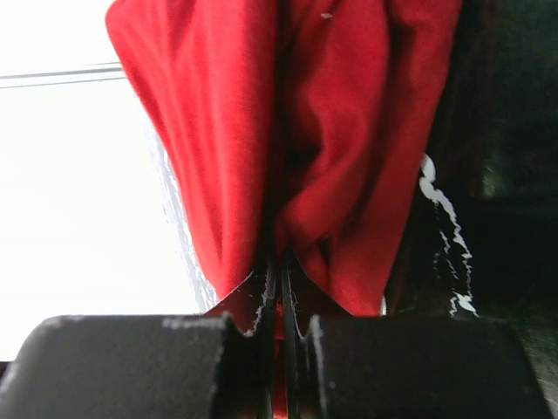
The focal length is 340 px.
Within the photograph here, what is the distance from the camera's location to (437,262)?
0.11m

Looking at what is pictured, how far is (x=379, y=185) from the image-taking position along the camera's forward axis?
0.381 ft

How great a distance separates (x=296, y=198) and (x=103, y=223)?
2.473 feet

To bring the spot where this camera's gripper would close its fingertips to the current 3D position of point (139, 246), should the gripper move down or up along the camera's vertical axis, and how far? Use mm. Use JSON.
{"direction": "down", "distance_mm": 57}

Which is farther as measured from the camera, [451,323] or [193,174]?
[193,174]

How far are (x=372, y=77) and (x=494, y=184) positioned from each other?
0.155 ft

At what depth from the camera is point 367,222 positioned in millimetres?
123

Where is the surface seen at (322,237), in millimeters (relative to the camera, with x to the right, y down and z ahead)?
(15, 9, 127)

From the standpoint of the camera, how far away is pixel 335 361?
0.133 feet

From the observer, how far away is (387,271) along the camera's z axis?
0.13 metres

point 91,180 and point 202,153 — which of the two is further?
point 91,180

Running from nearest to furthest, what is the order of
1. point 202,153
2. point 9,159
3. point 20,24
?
point 202,153
point 20,24
point 9,159

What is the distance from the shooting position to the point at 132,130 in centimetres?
79.1

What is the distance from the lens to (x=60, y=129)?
0.73m

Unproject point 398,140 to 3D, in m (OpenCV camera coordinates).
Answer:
(0.037, -0.023, 0.107)

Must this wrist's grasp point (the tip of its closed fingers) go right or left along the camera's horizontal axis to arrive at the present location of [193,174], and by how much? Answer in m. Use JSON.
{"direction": "left", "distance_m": 0.041}

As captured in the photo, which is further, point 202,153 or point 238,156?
point 202,153

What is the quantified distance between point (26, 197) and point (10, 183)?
0.131 feet

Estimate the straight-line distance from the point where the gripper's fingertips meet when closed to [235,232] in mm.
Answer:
34

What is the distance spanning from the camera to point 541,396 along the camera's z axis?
30mm

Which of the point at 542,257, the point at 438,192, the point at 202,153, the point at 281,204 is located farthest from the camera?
the point at 202,153

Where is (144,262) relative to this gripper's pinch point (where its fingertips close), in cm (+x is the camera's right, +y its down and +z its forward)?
(-31.8, 9.4, 63.8)

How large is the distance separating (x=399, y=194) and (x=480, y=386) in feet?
0.30

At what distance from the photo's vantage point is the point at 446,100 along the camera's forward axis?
3.72 inches

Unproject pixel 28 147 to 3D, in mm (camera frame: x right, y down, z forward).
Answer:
(-534, -137, 709)

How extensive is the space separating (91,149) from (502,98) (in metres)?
0.84

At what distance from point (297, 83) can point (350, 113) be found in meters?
0.02
